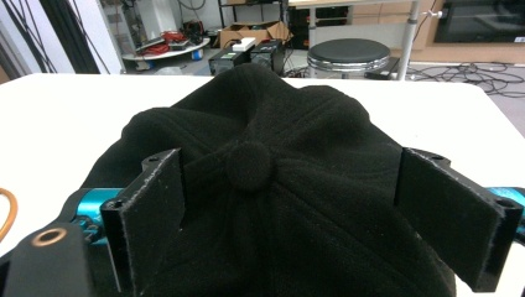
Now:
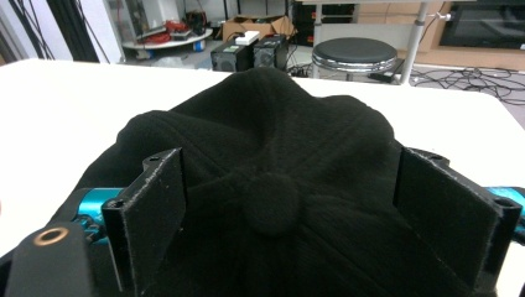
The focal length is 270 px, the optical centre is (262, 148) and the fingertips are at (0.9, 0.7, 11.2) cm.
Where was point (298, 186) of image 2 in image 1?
[271, 151]
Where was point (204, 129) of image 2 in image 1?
[198, 118]
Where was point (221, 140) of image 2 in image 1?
[212, 127]
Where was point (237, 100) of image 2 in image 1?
[226, 94]
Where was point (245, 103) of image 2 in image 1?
[233, 96]
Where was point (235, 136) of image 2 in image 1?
[224, 123]
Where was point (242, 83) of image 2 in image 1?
[229, 78]
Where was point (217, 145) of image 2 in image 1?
[208, 131]
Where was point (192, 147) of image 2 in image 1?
[187, 134]
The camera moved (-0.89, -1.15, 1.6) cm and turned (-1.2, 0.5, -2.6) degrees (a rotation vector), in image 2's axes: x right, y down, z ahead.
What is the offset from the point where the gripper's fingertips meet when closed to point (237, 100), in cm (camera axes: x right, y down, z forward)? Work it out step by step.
Match in image 1: (226, 94)
Lens distortion: small
With the camera's turn undone = (226, 94) rotated by (1.2, -0.5, 2.6) degrees = (226, 86)
Disparity in y = 86 - 100 = -14 px
Pixels from centre = 86 - 148 = -62 px
Depth = (focal length · move down - pixels from centre · move ahead) / disparity = (270 · (-1.15) - (-62) · 1.6) / (-14) = (-310.5 - (-99.2)) / (-14) = -211.3 / (-14) = 15.1 cm
Right of the camera = (x - centre x) · depth / focal length = (237 - 262) · 15.1 / 270 = -1.4 cm
Down from the camera = (y - centre y) · depth / focal length = (100 - 148) · 15.1 / 270 = -2.7 cm
From the fingertips = (right, down, depth) - fingertips = (-1.4, -2.7, 15.1) - (0.9, 0.7, 11.2) = (-2.3, -3.4, 3.9) cm
If I closed now, would that point be between the fingertips? no
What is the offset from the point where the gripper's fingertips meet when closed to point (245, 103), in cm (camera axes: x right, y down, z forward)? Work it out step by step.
Match in image 1: (233, 96)
Lens distortion: small
With the camera's turn undone = (233, 96) rotated by (1.2, -0.5, 2.6) degrees = (233, 89)
Disparity in y = 89 - 103 = -14 px
Pixels from centre = 89 - 148 = -59 px
Depth = (focal length · move down - pixels from centre · move ahead) / disparity = (270 · (-1.15) - (-59) · 1.6) / (-14) = (-310.5 - (-94.4)) / (-14) = -216.1 / (-14) = 15.4 cm
Right of the camera = (x - centre x) · depth / focal length = (245 - 262) · 15.4 / 270 = -1.0 cm
Down from the camera = (y - centre y) · depth / focal length = (103 - 148) · 15.4 / 270 = -2.6 cm
From the fingertips = (right, down, depth) - fingertips = (-1.0, -2.6, 15.4) - (0.9, 0.7, 11.2) = (-1.9, -3.3, 4.2) cm
If I closed now, would that point be between the fingertips? no
